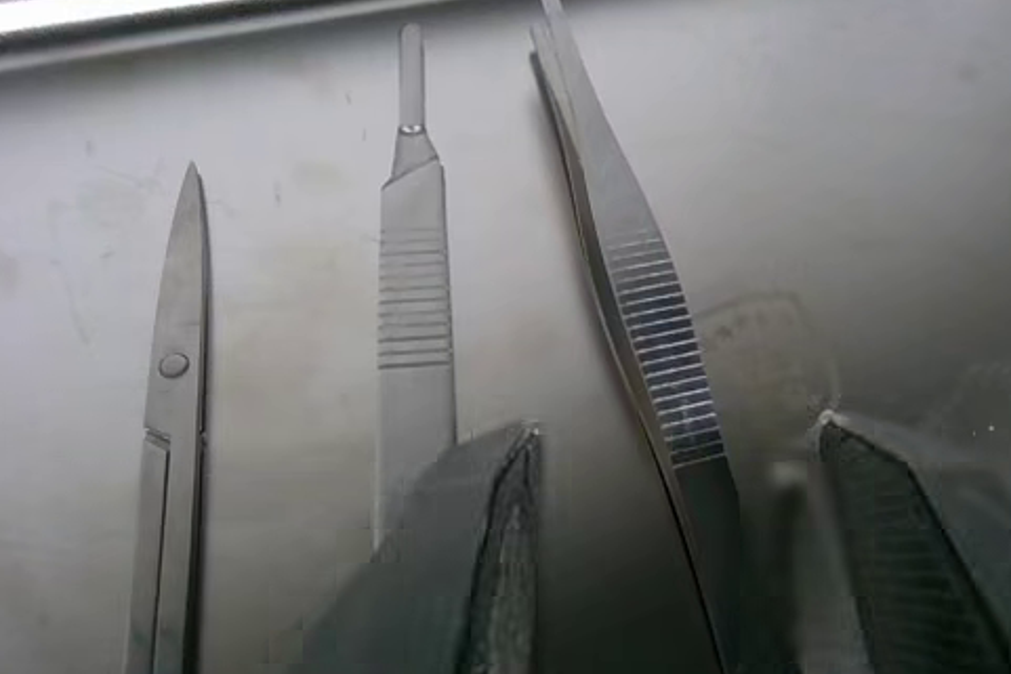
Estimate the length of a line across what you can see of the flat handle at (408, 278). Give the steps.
Real size ≈ 1.0 cm
Edges: (379, 278), (448, 278)
Size in the image = 448 - 379 = 69 px
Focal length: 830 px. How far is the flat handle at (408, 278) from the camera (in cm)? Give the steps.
Depth = focal length * real size / size in the image = 830 * 1.0 / 69 = 12.0 cm
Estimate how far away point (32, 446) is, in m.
0.10
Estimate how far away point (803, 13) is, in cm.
15.2
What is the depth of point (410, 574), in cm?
6.9
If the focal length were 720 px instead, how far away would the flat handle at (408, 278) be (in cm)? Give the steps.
Depth = focal length * real size / size in the image = 720 * 1.0 / 69 = 10.4 cm
